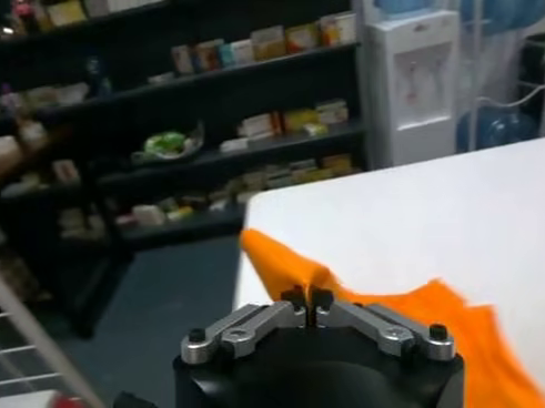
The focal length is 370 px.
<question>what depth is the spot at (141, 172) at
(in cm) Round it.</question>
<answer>179 cm</answer>
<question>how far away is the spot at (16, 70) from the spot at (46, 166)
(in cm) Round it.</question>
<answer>48 cm</answer>
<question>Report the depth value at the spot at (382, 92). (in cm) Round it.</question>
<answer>157 cm</answer>
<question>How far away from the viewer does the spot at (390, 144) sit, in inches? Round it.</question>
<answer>65 in</answer>
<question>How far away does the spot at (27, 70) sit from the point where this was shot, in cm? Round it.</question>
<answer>183 cm</answer>
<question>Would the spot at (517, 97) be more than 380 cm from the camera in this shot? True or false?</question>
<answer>false</answer>
